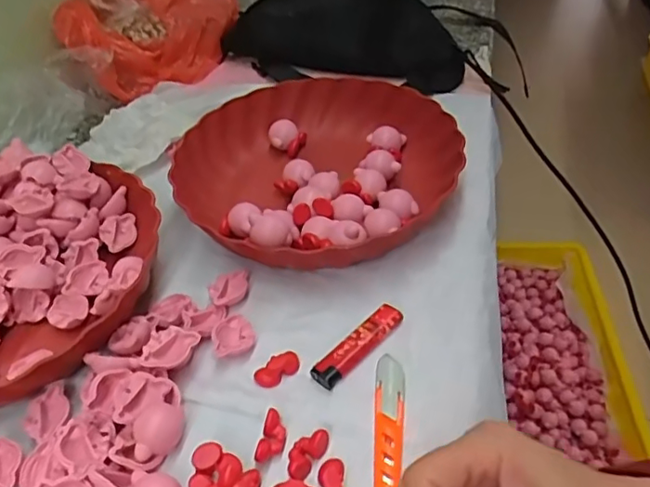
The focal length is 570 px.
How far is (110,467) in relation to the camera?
32.3cm

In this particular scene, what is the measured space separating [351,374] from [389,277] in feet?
0.29

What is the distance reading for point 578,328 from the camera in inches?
47.05

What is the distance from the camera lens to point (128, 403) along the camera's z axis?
34.1 cm

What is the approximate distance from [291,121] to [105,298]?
0.25 m

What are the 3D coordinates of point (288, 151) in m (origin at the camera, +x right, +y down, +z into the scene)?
(-0.036, -0.090, 0.558)

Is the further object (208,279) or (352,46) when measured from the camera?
(352,46)

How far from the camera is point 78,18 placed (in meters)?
0.62

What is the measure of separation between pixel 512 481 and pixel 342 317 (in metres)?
0.18

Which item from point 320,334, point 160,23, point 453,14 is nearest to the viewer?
point 320,334

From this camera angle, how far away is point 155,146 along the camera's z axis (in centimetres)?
57.0

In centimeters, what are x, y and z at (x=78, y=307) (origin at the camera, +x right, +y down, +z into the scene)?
(-18.2, 4.7, 41.9)

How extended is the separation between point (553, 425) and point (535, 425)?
35 mm

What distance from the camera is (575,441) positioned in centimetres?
101.6

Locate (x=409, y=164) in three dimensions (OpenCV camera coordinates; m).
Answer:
(0.079, -0.075, 0.534)

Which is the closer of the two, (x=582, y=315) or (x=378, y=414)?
(x=378, y=414)

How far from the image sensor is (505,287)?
51.12 inches

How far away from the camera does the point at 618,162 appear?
5.103ft

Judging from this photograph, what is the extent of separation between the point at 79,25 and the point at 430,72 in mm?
394

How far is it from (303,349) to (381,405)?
0.234 feet

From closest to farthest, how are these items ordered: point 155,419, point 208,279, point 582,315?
point 155,419
point 208,279
point 582,315

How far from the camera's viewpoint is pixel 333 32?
0.70m

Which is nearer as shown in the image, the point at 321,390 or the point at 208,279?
the point at 321,390
